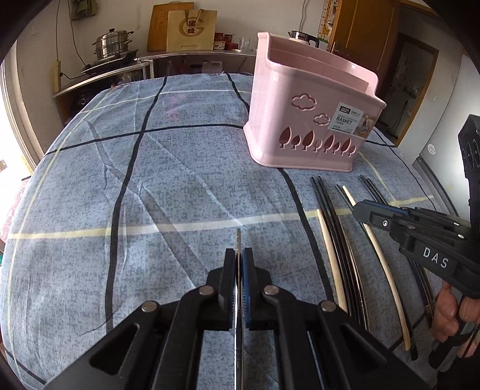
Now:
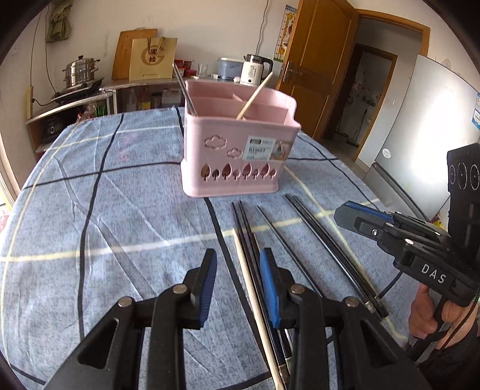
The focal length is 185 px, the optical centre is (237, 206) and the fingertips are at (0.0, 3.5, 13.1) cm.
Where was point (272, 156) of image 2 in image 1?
[356, 130]
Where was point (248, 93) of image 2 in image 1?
[325, 58]
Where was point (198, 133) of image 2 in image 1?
[286, 88]
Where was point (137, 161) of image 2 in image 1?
[189, 121]
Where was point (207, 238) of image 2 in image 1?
[290, 219]
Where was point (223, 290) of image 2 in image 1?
[310, 287]
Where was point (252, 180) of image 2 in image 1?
[331, 155]
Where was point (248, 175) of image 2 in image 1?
[329, 147]
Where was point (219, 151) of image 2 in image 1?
[306, 114]
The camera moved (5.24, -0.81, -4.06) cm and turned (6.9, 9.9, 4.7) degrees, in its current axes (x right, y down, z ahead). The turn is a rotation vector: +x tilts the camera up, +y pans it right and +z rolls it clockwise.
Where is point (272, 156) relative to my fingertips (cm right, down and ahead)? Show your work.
Match in image 1: (356, 130)
Lens distortion: too large to triangulate
Depth: about 23.8 cm
Right of the camera: about 4.7 cm
Down from the camera: about -6.7 cm
Offset = (right, down, depth) - fingertips = (4.7, -6.7, 23.8) - (0.0, 3.5, 13.1) = (4.7, -10.2, 10.7) cm
Would the fingertips close on that exact spot? no
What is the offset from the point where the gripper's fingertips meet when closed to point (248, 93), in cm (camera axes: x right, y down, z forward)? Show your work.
Match in image 1: (325, 58)
Lens distortion: too large to triangulate
Depth: about 24.8 cm
Right of the camera: about 1.7 cm
Down from the camera: about -17.5 cm
Offset = (right, down, depth) - fingertips = (1.7, -17.5, 24.8) - (0.0, 3.5, 13.1) = (1.7, -21.0, 11.7) cm
Would the fingertips close on that exact spot? no
